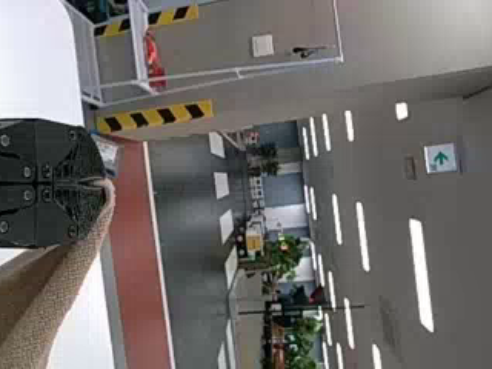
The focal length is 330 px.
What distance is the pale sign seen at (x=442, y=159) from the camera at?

around 107.6 in

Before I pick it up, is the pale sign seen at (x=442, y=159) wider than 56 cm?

no

